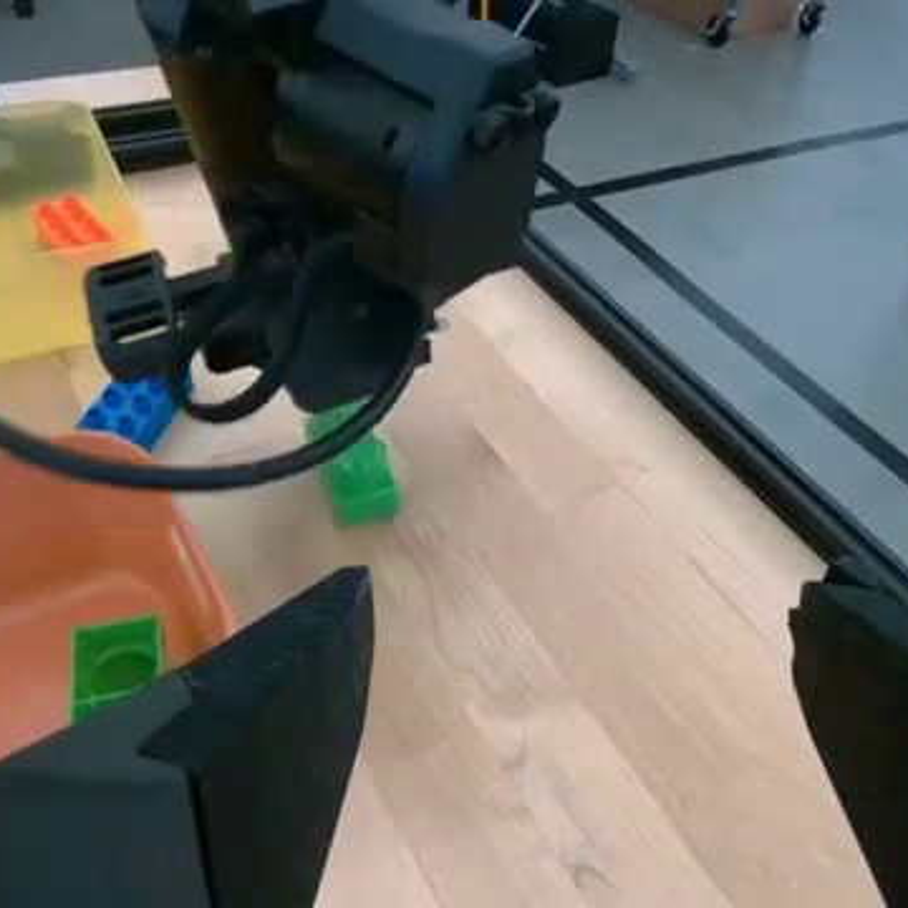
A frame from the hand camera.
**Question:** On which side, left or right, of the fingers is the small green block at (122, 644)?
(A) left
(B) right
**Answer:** A

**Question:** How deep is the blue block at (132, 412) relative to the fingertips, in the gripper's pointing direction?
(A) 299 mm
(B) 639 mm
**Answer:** A

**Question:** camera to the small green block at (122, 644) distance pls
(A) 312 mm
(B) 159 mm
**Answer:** A

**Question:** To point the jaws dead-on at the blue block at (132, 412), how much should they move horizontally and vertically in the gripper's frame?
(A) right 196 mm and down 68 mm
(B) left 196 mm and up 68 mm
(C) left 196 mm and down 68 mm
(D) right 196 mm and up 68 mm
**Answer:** C

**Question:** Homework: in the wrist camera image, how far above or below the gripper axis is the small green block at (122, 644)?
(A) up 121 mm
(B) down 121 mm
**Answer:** B

